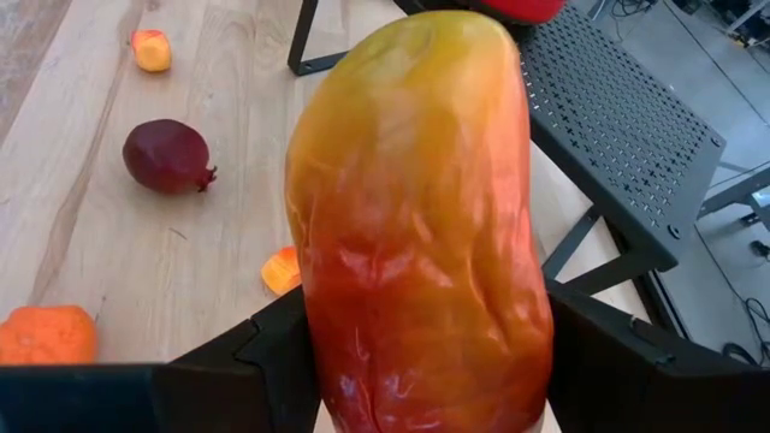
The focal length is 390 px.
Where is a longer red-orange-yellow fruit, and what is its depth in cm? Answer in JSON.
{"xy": [407, 156], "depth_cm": 6.6}
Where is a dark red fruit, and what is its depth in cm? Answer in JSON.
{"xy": [164, 148], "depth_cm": 23.6}
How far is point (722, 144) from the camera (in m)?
0.337
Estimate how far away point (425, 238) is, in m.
0.066
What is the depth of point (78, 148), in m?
0.254
